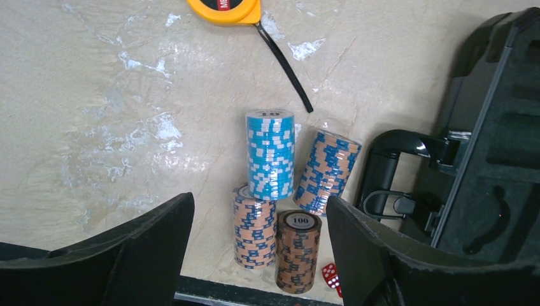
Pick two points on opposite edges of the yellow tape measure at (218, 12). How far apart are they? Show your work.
Real span ~ 4.7 cm
Edge pixels: (195, 12), (260, 12)
Span in the image = 260 - 195 = 65 px
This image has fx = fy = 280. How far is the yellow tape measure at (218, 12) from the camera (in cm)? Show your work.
Depth = focal length * real span / span in the image = 280 * 4.7 / 65 = 20.2 cm
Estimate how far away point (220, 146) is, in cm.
24.9
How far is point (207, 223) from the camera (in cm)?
27.1
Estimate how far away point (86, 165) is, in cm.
24.4
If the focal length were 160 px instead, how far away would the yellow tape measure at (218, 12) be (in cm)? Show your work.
Depth = focal length * real span / span in the image = 160 * 4.7 / 65 = 11.6 cm
